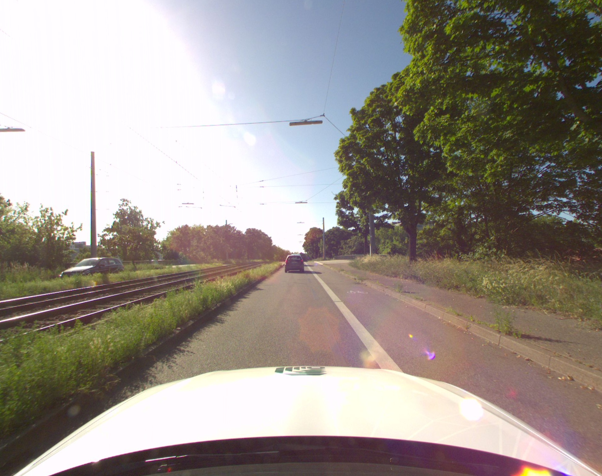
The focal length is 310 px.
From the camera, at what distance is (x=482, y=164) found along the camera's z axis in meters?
9.49

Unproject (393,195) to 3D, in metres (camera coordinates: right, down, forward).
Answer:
(4.49, -2.03, 15.02)

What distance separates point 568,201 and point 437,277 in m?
9.11

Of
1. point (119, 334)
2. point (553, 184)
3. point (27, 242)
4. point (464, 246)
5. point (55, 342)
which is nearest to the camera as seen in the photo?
point (55, 342)

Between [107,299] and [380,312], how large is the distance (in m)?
8.34

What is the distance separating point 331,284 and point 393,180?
5902 millimetres

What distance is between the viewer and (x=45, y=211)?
29718 millimetres

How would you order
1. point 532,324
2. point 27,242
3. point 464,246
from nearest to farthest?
point 532,324 → point 464,246 → point 27,242

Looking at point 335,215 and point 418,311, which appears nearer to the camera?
point 418,311

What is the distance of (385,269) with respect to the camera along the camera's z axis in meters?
18.2

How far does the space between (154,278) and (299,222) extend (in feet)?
157

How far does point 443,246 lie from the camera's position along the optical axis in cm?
2279

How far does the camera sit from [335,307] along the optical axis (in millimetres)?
8500

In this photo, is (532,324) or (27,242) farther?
(27,242)

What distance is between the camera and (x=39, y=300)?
10518 millimetres

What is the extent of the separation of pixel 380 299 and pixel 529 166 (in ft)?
38.0

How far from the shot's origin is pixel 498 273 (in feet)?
31.1

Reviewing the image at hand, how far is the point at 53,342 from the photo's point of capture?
13.0ft

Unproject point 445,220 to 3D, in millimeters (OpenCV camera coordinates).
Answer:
(10206, -1173, 21822)

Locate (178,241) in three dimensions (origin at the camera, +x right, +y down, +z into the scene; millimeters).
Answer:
(-29605, 914, 73610)

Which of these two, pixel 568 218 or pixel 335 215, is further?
pixel 335 215

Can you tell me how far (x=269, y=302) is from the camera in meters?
9.65

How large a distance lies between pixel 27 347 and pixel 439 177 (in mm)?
15764
